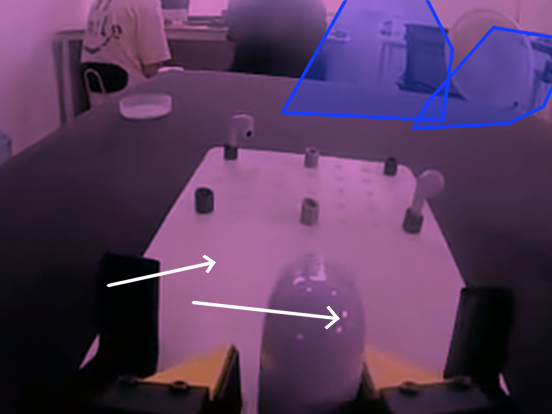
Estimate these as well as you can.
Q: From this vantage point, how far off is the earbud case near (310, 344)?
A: approx. 86 mm
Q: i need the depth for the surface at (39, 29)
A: approx. 1849 mm
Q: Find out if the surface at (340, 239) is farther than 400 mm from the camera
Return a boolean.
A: false
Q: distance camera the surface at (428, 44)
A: approx. 1475 mm
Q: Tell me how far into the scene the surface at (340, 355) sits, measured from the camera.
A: approx. 87 mm
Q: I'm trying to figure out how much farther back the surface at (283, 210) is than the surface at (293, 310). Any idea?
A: approx. 146 mm
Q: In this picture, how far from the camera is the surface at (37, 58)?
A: approx. 1902 mm
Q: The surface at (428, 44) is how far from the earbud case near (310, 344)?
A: approx. 1673 mm
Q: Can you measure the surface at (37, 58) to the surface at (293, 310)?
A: approx. 2438 mm
